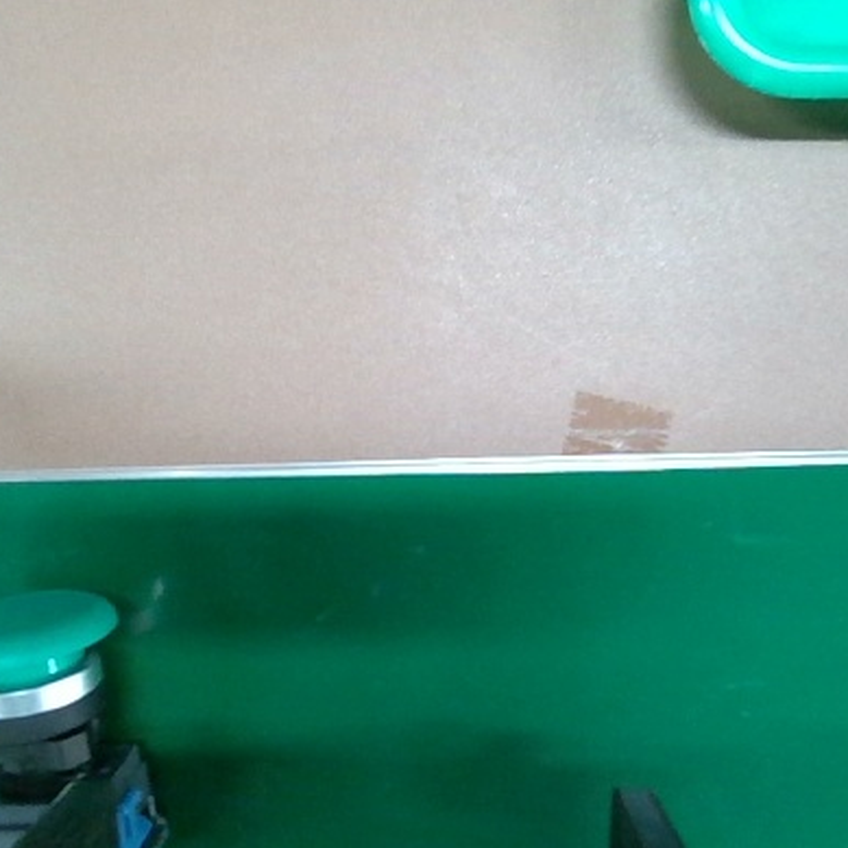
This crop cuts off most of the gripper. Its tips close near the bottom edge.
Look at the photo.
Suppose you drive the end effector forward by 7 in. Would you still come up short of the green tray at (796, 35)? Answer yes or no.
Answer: no
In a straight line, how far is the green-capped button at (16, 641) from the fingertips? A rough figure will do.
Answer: About 3 in.
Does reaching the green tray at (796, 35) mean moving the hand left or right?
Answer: Pretty sure it's right.
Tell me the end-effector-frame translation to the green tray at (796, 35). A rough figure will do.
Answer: Move the gripper 5 in to the right, 7 in up and 3 in forward.
